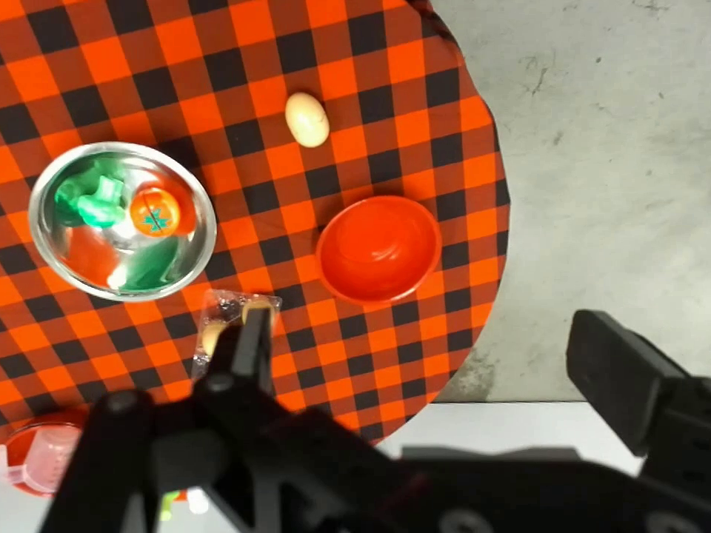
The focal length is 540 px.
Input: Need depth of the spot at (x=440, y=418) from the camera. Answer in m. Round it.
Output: 1.88 meters.
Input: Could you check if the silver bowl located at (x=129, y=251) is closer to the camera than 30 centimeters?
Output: No.
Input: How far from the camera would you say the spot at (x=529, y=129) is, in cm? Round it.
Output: 143 centimeters.
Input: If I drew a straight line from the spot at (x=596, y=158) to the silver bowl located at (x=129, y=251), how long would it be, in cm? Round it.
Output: 129 centimeters.
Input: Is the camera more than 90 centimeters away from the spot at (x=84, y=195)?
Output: No.
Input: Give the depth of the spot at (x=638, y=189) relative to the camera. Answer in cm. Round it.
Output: 158 centimeters.
